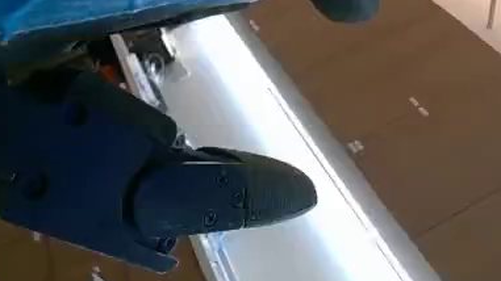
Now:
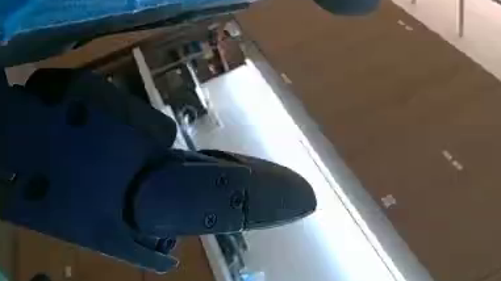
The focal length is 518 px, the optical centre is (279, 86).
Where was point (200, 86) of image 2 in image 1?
[166, 33]
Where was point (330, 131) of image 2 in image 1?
[299, 79]
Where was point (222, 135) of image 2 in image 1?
[190, 83]
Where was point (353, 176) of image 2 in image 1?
[321, 123]
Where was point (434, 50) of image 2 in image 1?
out of view
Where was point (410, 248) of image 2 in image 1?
[376, 193]
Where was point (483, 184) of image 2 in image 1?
[447, 130]
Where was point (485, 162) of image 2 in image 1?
[451, 108]
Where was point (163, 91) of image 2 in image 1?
[128, 39]
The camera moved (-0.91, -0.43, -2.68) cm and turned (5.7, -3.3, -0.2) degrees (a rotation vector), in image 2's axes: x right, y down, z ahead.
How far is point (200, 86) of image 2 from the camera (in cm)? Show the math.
In image 1: (166, 33)
Lens distortion: small
Corrected for the turn = (166, 33) rotated by (-5.7, 3.3, 0.2) degrees = (198, 85)
Disparity in x = 198 - 200 = -2 px, too small to triangulate
Depth by eye ~ 348.8 cm
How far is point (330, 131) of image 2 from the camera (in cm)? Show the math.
In image 1: (299, 79)
Lens distortion: small
Corrected for the turn = (299, 79) rotated by (-5.7, 3.3, 0.2) degrees = (329, 131)
Disparity in x = 329 - 330 = -1 px, too small to triangulate
Depth by eye ~ 254.5 cm
